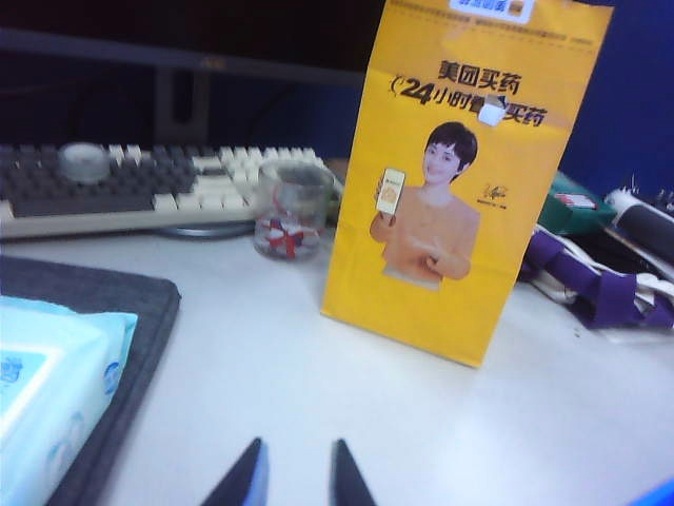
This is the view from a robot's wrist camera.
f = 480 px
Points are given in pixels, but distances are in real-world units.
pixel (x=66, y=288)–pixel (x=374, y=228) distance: 0.24 m
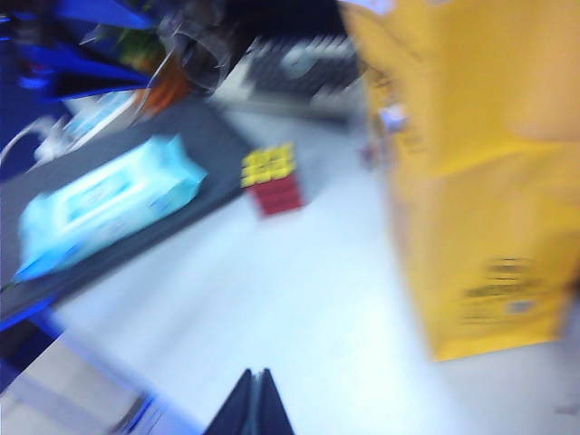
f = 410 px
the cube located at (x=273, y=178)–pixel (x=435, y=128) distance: 0.30 m
